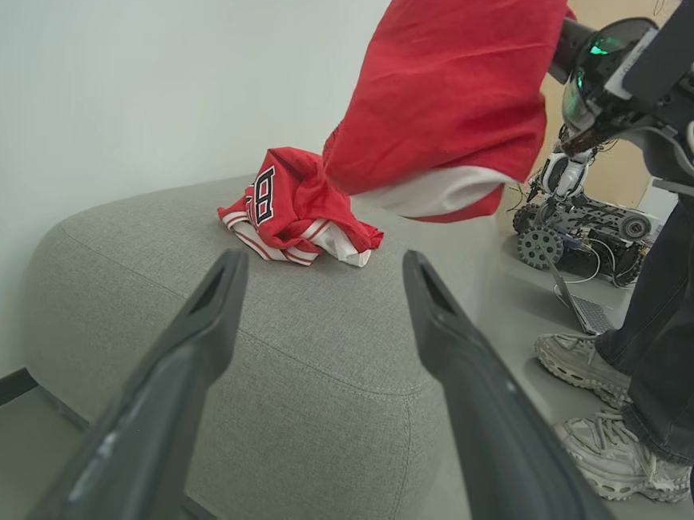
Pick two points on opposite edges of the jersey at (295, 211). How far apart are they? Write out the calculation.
Real span ≈ 17.1 cm
Opposite edges: (255, 177), (361, 266)
Span in the image = √((361 − 255)² + (266 − 177)²) = 138 px
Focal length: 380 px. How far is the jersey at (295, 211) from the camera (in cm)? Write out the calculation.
Depth = focal length × real span ÷ span in the image = 380 × 17.1 ÷ 138 = 47.1 cm
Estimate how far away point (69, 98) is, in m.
0.493
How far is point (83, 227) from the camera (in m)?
0.471
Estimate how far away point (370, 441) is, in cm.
34.0
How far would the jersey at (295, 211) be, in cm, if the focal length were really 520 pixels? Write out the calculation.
Depth = focal length × real span ÷ span in the image = 520 × 17.1 ÷ 138 = 64.4 cm
